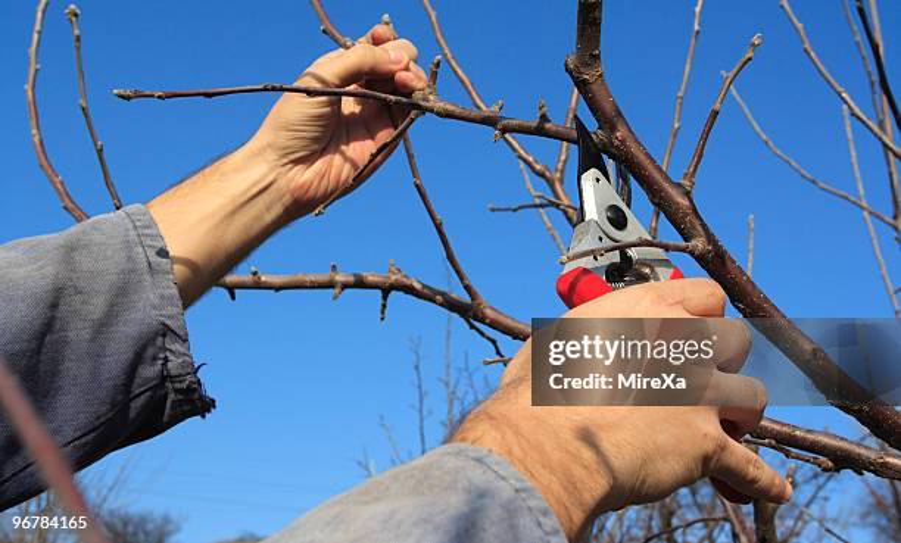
Query: Guess how far the pruning shears is from the lens. (Unit: cm) Reply in plain English.
Result: Its depth is about 79.0 centimetres.
Query: Whats the length of the tree branch located at (392, 100)
(Unit: cm) Reply in plain English.
Result: close to 28.1 centimetres
